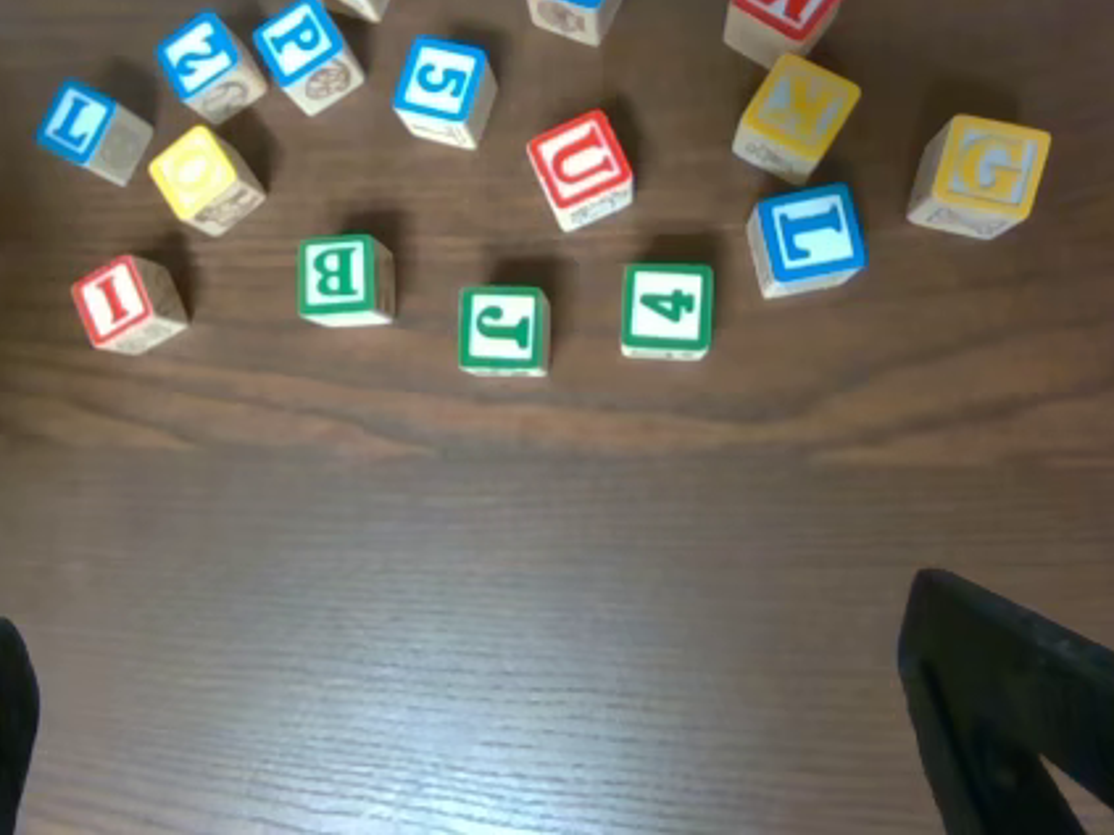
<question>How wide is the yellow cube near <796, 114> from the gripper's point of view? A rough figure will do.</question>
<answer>Roughly 0.03 metres.</answer>
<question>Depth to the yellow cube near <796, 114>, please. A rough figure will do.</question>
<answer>Roughly 0.29 metres.</answer>
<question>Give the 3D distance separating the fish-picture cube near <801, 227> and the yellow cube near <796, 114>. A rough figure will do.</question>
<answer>Roughly 0.04 metres.</answer>
